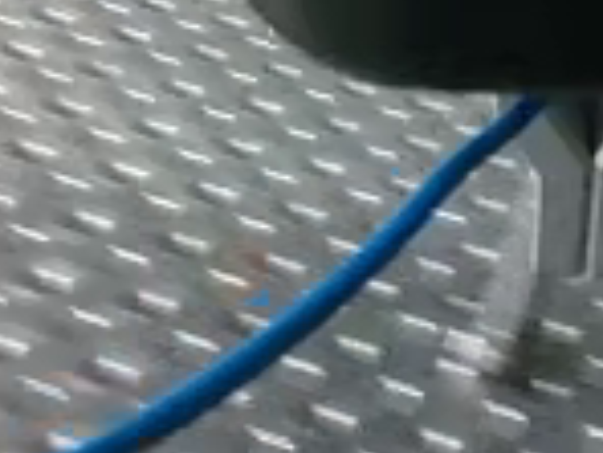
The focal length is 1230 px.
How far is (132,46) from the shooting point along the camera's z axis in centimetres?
32.4

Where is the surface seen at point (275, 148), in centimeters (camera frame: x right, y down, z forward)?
(-0.6, -1.8, 29.5)

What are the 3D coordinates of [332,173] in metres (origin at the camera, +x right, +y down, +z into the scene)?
(0.007, -0.012, 0.291)

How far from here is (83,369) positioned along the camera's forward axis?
23.0cm

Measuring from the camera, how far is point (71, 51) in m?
0.32

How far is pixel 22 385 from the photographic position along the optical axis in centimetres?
22.5

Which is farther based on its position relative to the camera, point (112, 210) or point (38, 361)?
point (112, 210)

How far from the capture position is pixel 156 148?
28.9 cm

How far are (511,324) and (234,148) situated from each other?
0.09 metres

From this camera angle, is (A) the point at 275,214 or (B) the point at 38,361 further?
(A) the point at 275,214

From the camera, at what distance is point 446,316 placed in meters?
0.25

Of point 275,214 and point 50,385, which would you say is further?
point 275,214

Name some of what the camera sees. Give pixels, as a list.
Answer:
- blue cable (275, 328)

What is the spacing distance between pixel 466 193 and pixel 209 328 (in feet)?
0.26

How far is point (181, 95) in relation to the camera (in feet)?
1.02

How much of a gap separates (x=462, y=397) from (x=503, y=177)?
8.1 centimetres

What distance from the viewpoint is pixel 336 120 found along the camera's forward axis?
1.019ft

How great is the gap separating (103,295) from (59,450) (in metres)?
0.04
